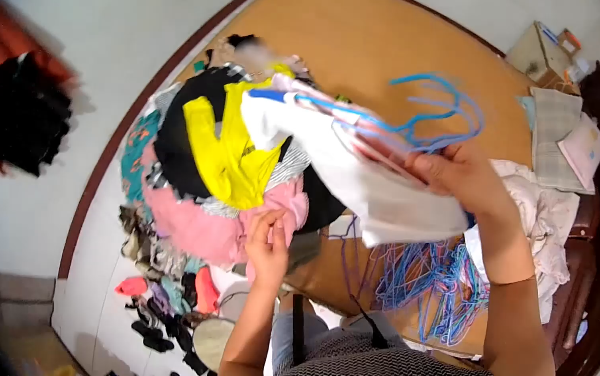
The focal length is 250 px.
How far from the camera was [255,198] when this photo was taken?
0.802 metres

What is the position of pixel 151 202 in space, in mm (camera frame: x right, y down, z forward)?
(-555, 65, 797)

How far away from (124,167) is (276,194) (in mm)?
708

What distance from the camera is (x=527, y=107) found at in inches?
36.98

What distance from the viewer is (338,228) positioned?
2.881 ft

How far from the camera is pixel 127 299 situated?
3.678 ft

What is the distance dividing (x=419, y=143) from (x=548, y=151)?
4.796ft

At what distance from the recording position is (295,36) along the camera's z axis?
0.954 m

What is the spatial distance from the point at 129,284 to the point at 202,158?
1139 millimetres

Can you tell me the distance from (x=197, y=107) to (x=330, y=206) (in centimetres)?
57.4

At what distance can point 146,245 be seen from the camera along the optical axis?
124.9cm

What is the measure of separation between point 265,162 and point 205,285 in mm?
852

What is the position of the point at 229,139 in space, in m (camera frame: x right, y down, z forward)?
(-0.223, -0.147, 0.736)

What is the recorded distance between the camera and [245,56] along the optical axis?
0.993 m

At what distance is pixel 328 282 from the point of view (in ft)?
2.671

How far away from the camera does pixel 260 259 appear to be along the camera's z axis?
1.265 ft

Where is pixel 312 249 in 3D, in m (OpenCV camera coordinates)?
(0.043, 0.218, 0.854)
